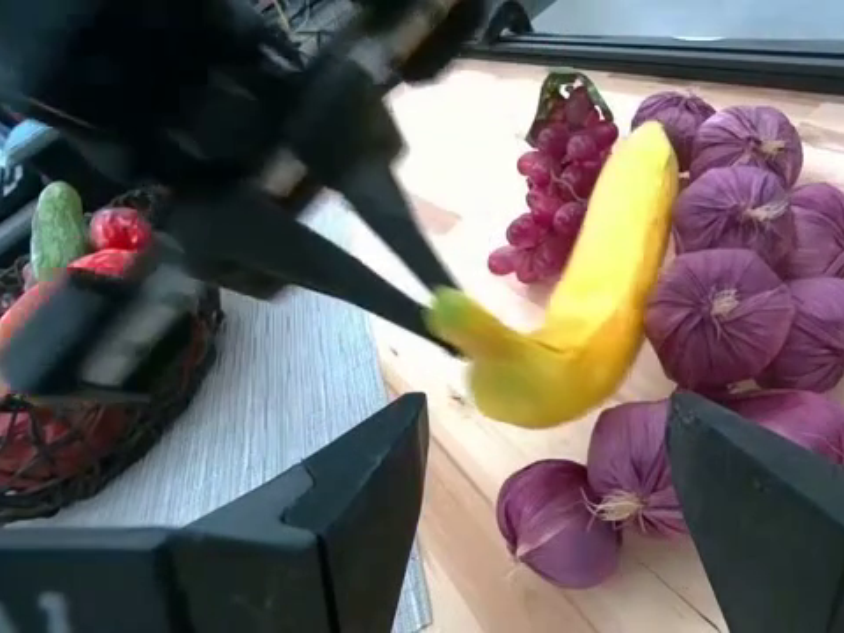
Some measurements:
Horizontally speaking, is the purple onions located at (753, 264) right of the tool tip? Yep.
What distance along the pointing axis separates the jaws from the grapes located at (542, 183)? 26.5 centimeters.
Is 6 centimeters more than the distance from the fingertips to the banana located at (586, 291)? Nope.
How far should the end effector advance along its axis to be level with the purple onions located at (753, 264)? 10.2 centimeters.
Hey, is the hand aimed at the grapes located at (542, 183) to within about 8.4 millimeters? Nope.
